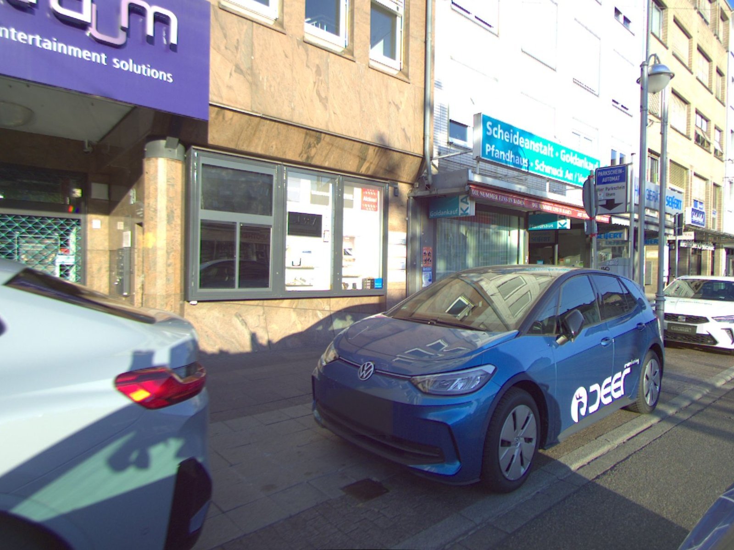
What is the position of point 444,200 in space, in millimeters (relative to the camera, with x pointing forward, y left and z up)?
(9530, -1628, 1496)

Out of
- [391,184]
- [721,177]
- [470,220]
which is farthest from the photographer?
[721,177]

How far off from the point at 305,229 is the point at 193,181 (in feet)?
7.10

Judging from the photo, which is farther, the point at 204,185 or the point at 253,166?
the point at 253,166

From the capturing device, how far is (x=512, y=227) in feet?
41.6

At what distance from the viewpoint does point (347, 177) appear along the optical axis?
8.42 m

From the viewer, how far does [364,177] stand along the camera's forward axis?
28.6ft

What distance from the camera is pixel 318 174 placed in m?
8.38

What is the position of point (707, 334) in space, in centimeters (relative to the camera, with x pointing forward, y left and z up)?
(849, -635, -106)

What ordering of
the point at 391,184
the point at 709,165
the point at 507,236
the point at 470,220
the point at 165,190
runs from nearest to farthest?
1. the point at 165,190
2. the point at 391,184
3. the point at 470,220
4. the point at 507,236
5. the point at 709,165

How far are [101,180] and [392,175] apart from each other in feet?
19.5

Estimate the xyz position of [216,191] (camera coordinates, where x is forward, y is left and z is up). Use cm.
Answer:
(694, 229, 123)

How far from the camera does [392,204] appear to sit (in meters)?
9.28

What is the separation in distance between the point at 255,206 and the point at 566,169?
7.64 m

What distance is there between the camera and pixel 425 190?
915 centimetres

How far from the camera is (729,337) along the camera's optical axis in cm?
825

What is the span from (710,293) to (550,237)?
5899 millimetres

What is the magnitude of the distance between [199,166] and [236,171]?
60 cm

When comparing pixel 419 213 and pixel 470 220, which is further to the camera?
pixel 470 220

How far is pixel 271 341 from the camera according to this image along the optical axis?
25.1 feet

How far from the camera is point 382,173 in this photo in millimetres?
8897

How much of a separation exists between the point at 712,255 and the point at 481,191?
22.9m

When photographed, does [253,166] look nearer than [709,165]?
Yes
